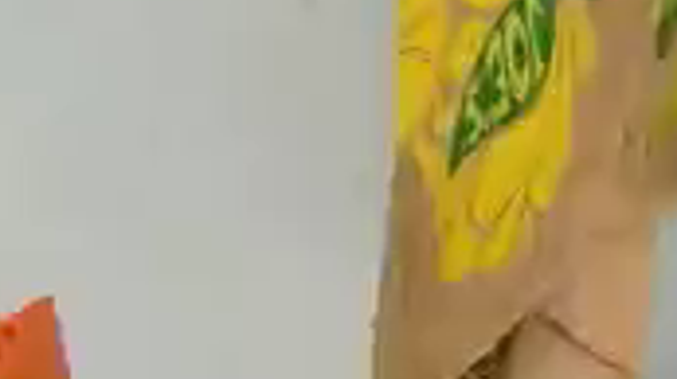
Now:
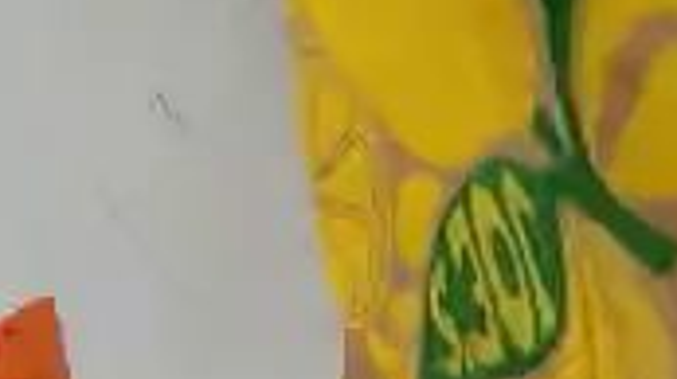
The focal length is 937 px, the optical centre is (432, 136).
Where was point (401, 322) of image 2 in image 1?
[443, 125]
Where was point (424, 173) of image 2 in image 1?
[476, 17]
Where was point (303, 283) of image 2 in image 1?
[364, 143]
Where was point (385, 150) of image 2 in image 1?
[453, 8]
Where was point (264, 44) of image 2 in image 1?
out of view
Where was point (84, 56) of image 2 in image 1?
out of view
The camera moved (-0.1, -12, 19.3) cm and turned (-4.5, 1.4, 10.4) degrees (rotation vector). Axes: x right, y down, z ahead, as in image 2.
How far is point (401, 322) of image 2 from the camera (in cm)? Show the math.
In image 1: (443, 125)
Lens distortion: small
Without the rotation = (443, 125) rotated by (4.5, -1.4, -10.4) degrees = (411, 52)
Shift in y = 52 − 322 = -270 px
Pixels from centre = 52 − 136 = -84 px
Depth = (focal length × move down − pixels from centre × move ahead) ÷ shift = (937 × (-12) − (-84) × 19.3) ÷ (-270) = (-11244 − (-1621.2)) ÷ (-270) = -9622.8 ÷ (-270) = 35.6 cm
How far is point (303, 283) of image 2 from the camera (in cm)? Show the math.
In image 1: (364, 143)
Lens distortion: small
Without the rotation = (364, 143) rotated by (4.5, -1.4, -10.4) degrees = (337, 84)
Shift in y = 84 − 283 = -199 px
Pixels from centre = 84 − 136 = -52 px
Depth = (focal length × move down − pixels from centre × move ahead) ÷ shift = (937 × (-12) − (-52) × 19.3) ÷ (-199) = (-11244 − (-1003.6)) ÷ (-199) = -10240.4 ÷ (-199) = 51.5 cm
